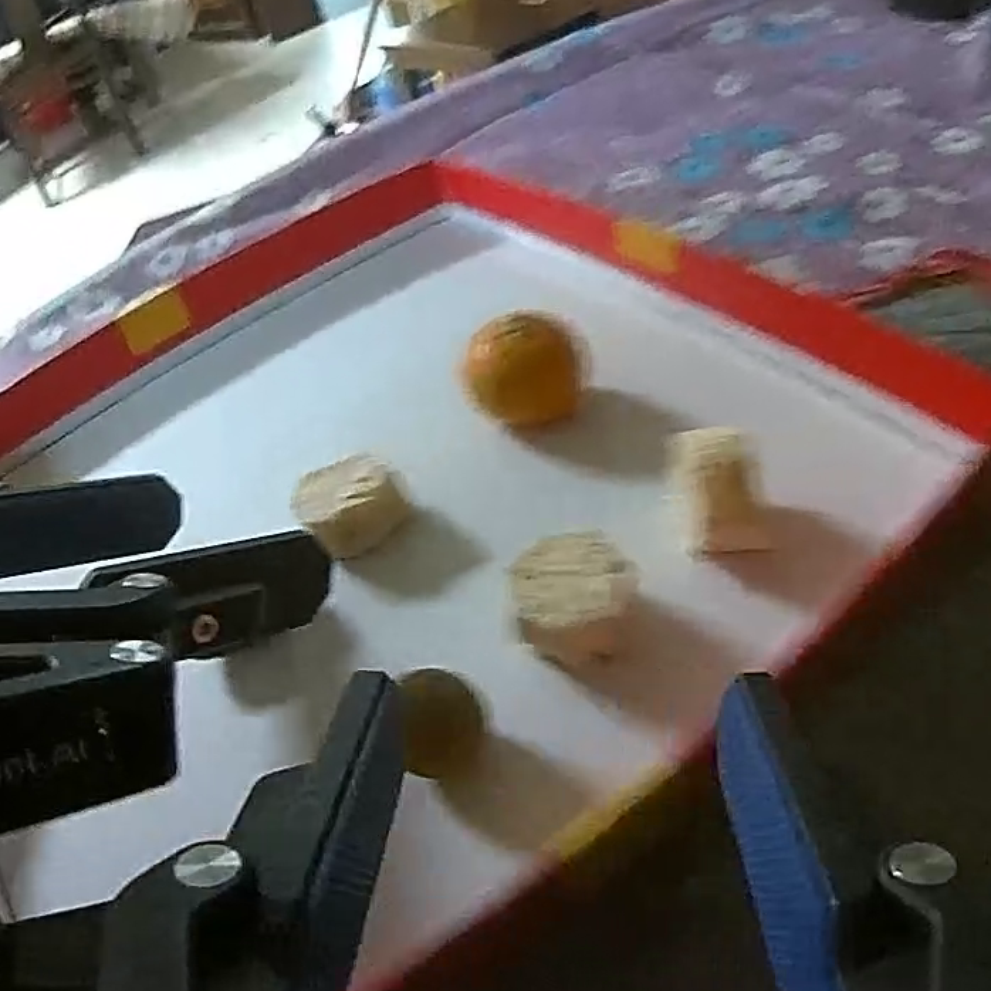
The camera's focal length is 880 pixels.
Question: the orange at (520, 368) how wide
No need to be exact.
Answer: 3 centimetres

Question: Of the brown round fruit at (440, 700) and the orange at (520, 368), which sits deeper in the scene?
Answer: the orange

